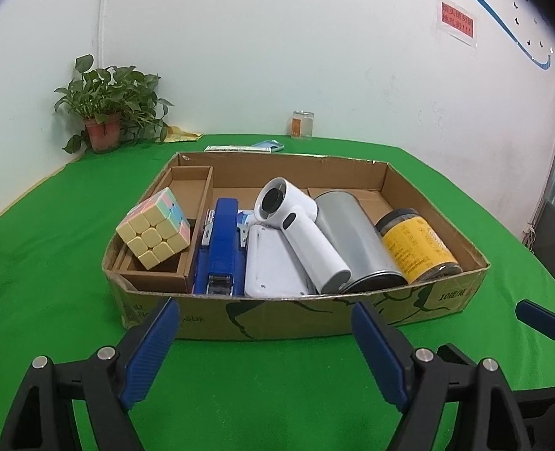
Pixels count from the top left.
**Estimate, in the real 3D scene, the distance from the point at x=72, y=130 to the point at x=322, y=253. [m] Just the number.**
1.042

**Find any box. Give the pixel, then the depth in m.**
x=288, y=319, 0.220 meters

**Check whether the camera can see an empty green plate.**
no

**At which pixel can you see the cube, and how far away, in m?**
x=154, y=236, 0.234 meters

